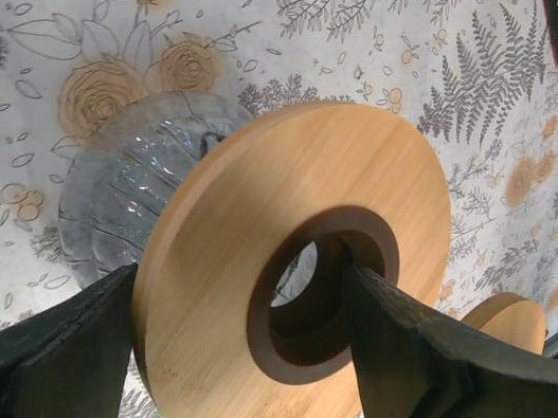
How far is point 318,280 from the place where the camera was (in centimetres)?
16.4

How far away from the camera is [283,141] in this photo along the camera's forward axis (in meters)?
0.117

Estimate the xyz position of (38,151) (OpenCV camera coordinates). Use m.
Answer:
(-0.098, -0.023, 0.180)

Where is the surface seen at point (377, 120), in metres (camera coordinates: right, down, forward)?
(0.028, -0.026, 0.134)

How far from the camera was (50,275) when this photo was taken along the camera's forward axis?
0.197 meters

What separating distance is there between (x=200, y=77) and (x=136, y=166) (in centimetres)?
5.5

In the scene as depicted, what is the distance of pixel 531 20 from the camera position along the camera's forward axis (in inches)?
13.83

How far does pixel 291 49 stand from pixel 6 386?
210 millimetres

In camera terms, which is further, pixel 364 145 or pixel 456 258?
pixel 456 258

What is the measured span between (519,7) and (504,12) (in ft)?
0.058

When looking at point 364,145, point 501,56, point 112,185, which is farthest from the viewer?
point 501,56

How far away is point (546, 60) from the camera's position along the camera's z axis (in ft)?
1.251

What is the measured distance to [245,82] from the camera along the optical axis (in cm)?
22.6

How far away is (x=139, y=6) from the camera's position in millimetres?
187

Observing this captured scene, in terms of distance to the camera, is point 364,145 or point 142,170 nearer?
point 364,145

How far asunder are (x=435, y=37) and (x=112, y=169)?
0.222 meters

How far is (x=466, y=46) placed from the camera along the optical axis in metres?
0.317

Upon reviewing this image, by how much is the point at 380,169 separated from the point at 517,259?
0.387 m

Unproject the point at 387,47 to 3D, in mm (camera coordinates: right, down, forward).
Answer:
(63, -96, 274)

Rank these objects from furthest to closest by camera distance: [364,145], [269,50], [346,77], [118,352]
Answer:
[346,77]
[269,50]
[364,145]
[118,352]

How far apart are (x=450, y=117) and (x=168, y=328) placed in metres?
0.281

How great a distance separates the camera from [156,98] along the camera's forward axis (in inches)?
7.86

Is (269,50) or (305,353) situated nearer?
(305,353)
